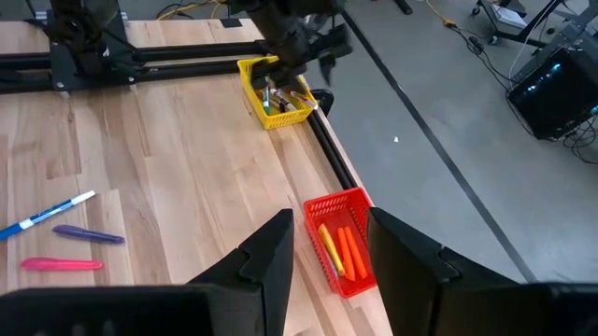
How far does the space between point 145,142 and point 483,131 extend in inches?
90.48

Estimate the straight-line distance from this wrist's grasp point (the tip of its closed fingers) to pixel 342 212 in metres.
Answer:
0.435

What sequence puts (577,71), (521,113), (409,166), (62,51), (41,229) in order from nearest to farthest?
(41,229) < (62,51) < (409,166) < (577,71) < (521,113)

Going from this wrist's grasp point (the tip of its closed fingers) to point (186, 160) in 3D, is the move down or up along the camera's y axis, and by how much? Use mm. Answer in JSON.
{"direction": "up", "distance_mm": 32}

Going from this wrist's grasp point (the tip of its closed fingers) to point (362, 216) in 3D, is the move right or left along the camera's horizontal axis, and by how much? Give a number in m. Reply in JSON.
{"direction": "right", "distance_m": 0.088}

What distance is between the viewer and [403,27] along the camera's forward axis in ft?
8.689

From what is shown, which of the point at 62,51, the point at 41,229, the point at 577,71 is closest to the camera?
the point at 41,229

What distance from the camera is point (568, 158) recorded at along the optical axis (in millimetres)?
2278

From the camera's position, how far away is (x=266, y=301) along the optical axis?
65 mm

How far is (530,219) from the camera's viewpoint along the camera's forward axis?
183.8 centimetres

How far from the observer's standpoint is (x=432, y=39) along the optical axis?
8.752ft

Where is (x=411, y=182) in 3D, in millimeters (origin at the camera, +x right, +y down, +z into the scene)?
(616, 84, 1739)

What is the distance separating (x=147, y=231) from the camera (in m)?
0.444

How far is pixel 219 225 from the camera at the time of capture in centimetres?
47.6

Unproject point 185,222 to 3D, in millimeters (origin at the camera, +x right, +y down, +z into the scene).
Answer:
(-183, 84, 465)

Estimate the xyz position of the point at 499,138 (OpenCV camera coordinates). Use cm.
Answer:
(141.6, -21.3, 218.5)

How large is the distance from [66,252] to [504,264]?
6.186ft

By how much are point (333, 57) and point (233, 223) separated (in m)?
0.308

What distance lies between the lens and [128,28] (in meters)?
0.643

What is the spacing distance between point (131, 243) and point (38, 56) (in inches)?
15.27

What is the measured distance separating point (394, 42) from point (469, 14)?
1.333m

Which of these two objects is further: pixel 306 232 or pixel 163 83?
pixel 163 83

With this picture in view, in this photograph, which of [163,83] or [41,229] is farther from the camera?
[163,83]

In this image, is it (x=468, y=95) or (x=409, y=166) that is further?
(x=468, y=95)

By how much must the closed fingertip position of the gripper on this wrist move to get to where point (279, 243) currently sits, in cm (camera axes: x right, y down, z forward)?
(-1.7, 0.1, -3.1)

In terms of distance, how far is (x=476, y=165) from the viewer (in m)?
1.968

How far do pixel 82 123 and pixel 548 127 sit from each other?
282.3 centimetres
